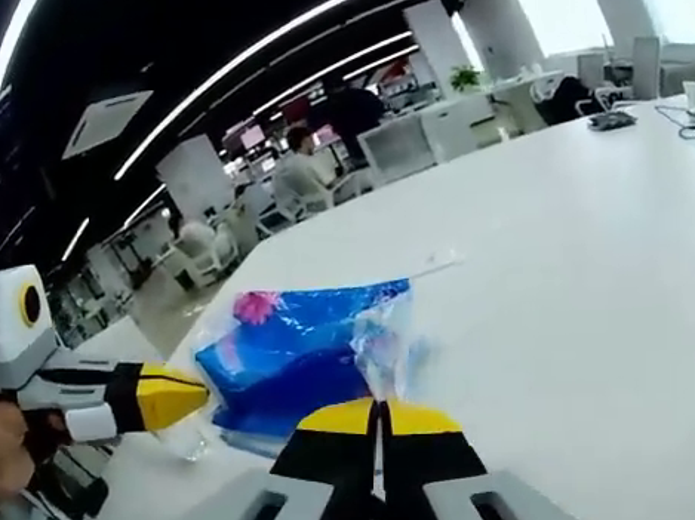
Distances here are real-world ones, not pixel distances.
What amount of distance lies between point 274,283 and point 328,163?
2061 millimetres

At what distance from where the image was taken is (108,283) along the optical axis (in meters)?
4.27

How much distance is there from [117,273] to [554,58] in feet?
24.05

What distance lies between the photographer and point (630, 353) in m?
0.19

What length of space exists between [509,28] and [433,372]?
17.192ft

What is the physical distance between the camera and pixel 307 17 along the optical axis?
305.2cm

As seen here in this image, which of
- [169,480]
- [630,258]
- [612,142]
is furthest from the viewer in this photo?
[612,142]

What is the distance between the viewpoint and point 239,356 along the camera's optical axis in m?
0.18

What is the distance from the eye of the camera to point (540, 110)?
188.5 centimetres

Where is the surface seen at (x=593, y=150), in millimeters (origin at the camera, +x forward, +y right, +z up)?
(538, 575, 266)

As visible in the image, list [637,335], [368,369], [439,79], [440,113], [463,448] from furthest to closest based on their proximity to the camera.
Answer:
[439,79]
[440,113]
[637,335]
[368,369]
[463,448]

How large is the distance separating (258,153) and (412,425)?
384.3 cm

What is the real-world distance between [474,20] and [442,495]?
656.0 centimetres

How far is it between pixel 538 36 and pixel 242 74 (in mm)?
4601

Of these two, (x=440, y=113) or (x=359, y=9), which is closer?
(x=440, y=113)

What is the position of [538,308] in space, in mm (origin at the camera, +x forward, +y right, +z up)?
(306, 216, -56)

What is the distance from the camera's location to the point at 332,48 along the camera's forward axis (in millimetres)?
4918

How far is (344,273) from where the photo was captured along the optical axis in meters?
0.63

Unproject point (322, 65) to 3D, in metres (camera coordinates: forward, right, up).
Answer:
(5.047, -0.544, 3.625)

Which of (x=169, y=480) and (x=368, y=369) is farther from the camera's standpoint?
(x=169, y=480)

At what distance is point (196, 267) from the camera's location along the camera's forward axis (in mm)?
3219

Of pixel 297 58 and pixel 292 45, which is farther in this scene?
pixel 297 58

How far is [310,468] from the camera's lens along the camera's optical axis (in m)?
0.07
